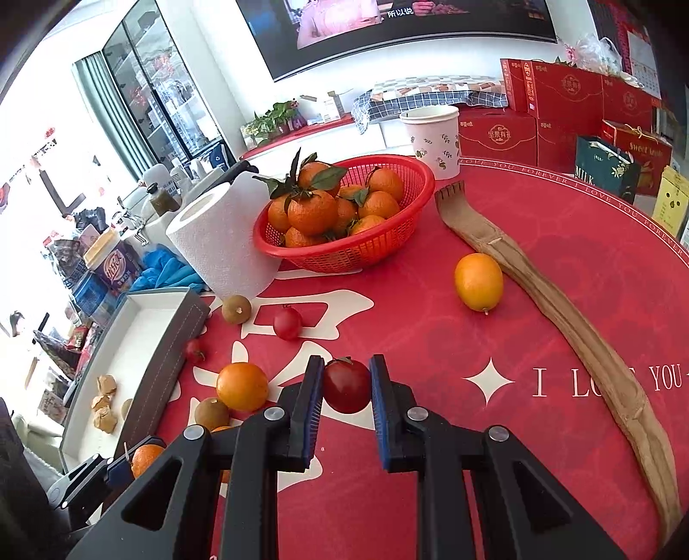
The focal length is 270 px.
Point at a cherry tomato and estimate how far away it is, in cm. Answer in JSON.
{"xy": [346, 385], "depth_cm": 10.8}
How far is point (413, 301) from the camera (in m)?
0.186
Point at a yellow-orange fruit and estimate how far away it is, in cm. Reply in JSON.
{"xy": [478, 282], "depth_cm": 14.5}
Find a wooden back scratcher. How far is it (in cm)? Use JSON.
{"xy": [560, 310], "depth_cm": 12.9}
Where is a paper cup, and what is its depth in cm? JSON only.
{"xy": [435, 140], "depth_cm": 24.7}
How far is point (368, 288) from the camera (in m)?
0.208
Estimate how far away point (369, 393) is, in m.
0.111
